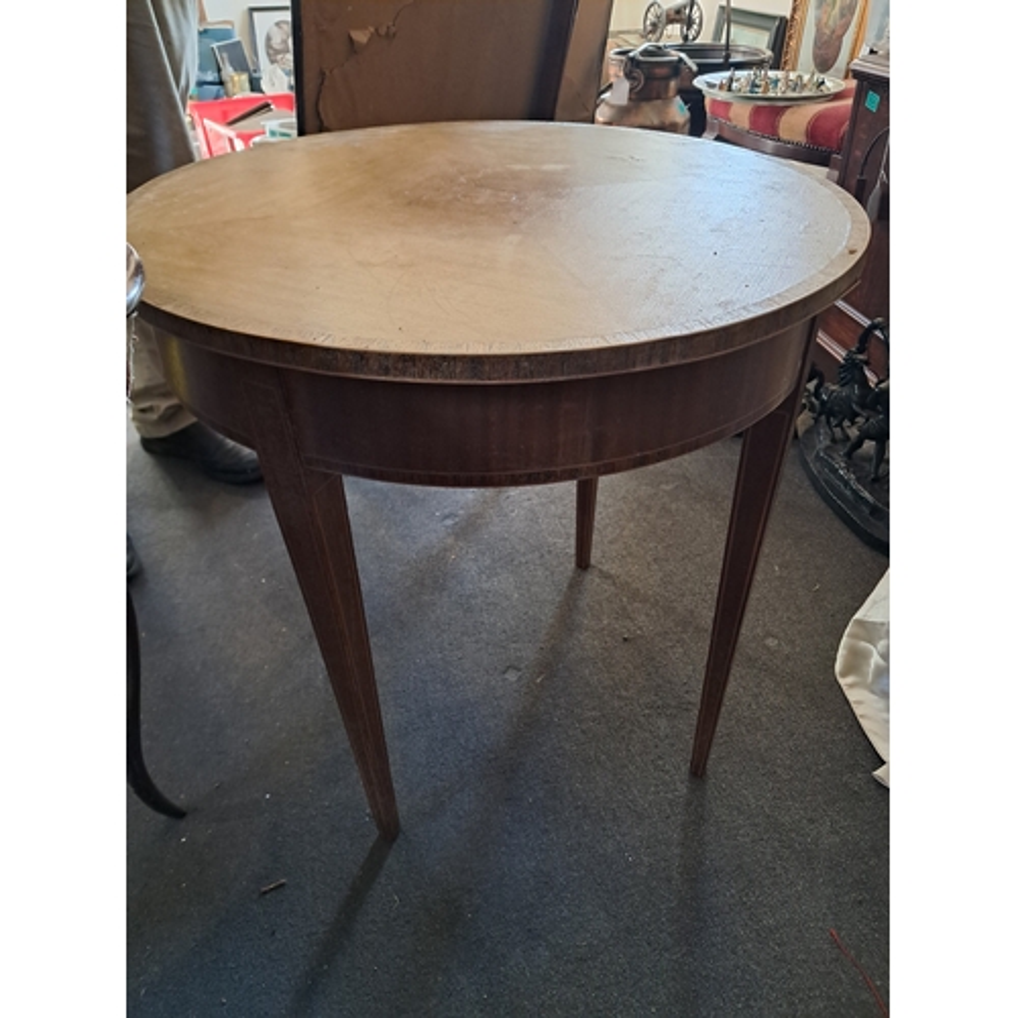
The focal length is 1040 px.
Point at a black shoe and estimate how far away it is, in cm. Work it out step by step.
Location: (208, 453)
Endpoints: (143, 438), (259, 471)
Apparent span = √((259 - 143)² + (471 - 438)²) = 121 px
Real span ≈ 22.1 cm
Distance = focal length · real span / apparent span = 1040 · 22.1 / 121 = 190.0 cm
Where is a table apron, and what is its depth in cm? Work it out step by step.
Location: (495, 412)
Endpoints: (202, 418), (788, 393)
Apparent span = √((788 - 202)² + (418 - 393)²) = 587 px
Real span ≈ 52.9 cm
Distance = focal length · real span / apparent span = 1040 · 52.9 / 587 = 93.7 cm
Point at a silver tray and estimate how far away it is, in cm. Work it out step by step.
Location: (772, 94)
Endpoints: (693, 82), (841, 90)
Apparent span = √((841 - 693)² + (90 - 82)²) = 148 px
Real span ≈ 28.5 cm
Distance = focal length · real span / apparent span = 1040 · 28.5 / 148 = 200.3 cm
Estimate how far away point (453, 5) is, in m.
1.43
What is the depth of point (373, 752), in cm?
120.9
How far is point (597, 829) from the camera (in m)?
1.31
